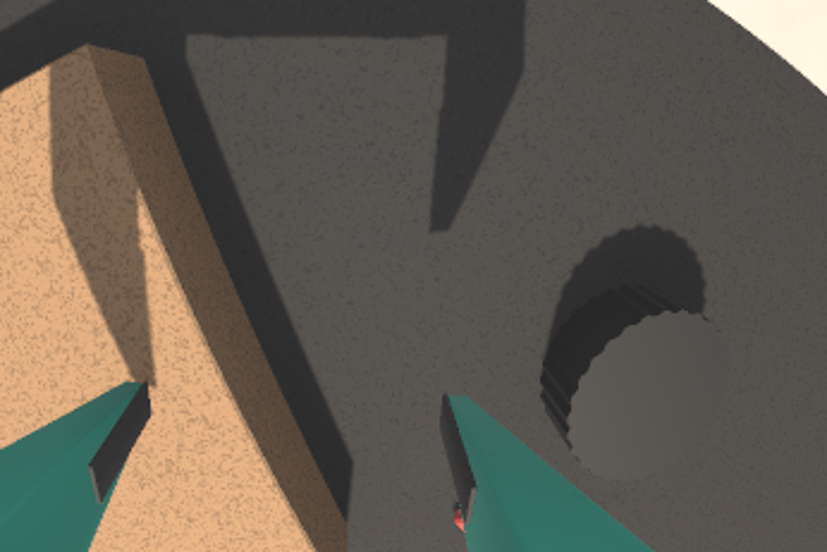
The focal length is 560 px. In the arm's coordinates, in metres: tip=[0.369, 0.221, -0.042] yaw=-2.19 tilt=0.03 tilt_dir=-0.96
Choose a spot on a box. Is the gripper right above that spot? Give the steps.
Box: pixel (37, 321)
Going straight down, the gripper lands at: (304, 331)
Error right in the picture ≈ -0.063 m
Error up in the picture ≈ 0.015 m
Picture right, in the arm's axes = (cos(yaw), sin(yaw)) = (cos(-2.19), sin(-2.19)) = (-0.580, -0.814)
Picture up, in the arm's axes = (-sin(yaw), cos(yaw)) = (0.814, -0.580)
Move = error right × picture right + error up × picture up = -0.063 × (-0.580, -0.814) + 0.015 × (0.814, -0.580) = (0.049, 0.043) m
Goal = tip + move = (0.369, 0.221) + (0.049, 0.043) = (0.418, 0.264) m
Length of the move = √(0.049² + 0.043²) = 0.065 m
Lined up (within 0.02 m)? 0.065 ≥ 0.02, so no
